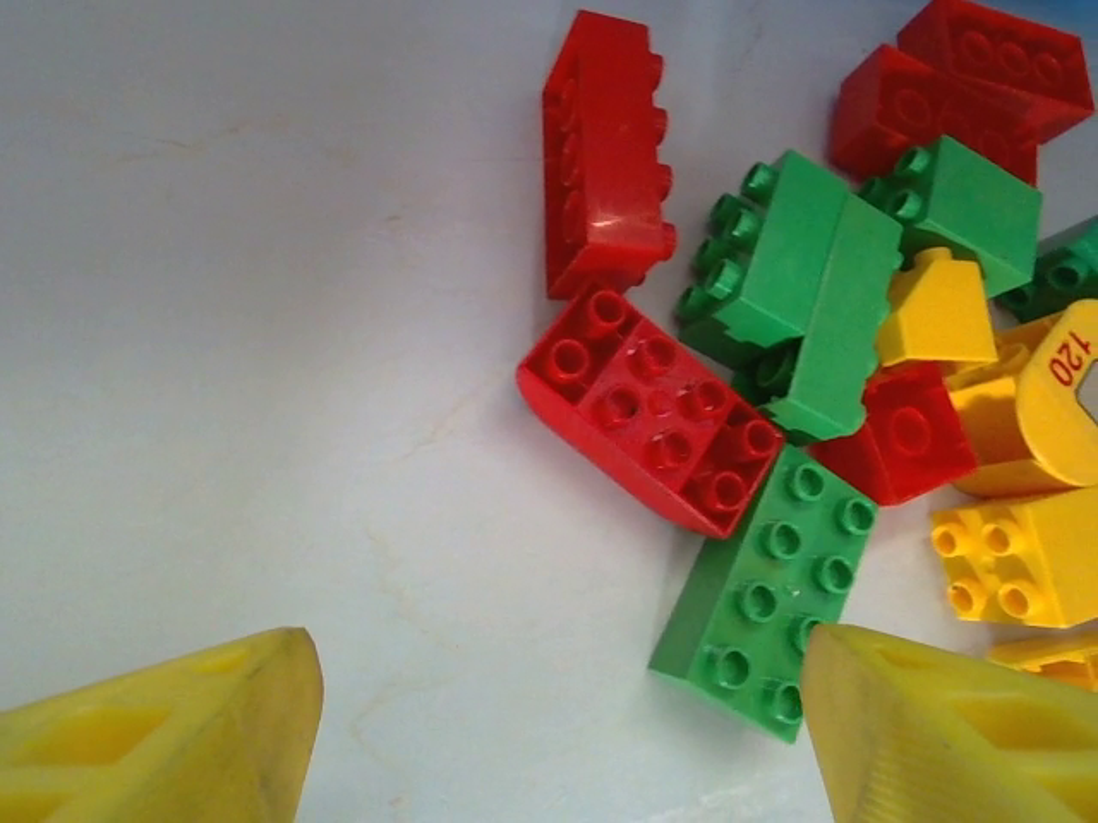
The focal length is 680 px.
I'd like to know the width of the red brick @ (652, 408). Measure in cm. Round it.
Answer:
4
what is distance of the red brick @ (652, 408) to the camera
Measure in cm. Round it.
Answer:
16
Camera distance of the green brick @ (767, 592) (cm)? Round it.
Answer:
16
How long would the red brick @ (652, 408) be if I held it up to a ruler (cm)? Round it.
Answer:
6
